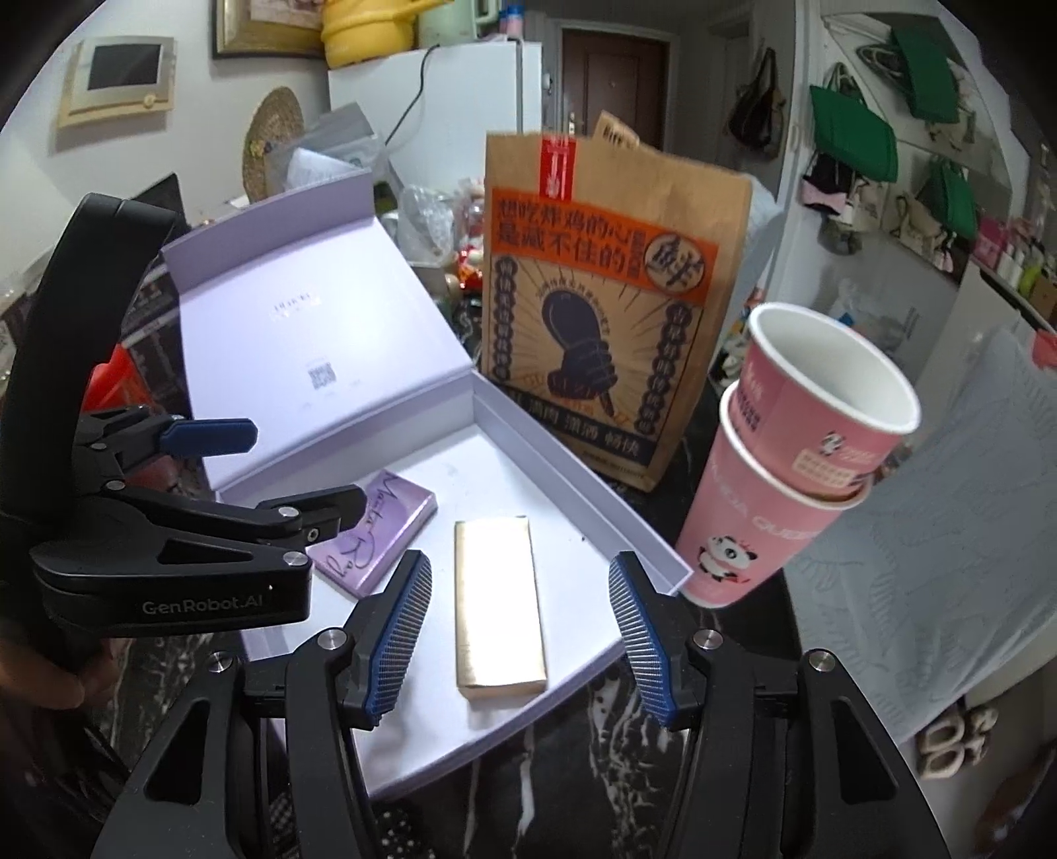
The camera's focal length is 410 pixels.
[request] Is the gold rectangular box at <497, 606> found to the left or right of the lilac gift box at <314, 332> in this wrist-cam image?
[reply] right
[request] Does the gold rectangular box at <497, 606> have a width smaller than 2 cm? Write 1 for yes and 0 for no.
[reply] 0
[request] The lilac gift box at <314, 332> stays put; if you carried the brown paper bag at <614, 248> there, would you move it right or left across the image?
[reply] left
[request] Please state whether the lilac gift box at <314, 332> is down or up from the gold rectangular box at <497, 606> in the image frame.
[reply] up
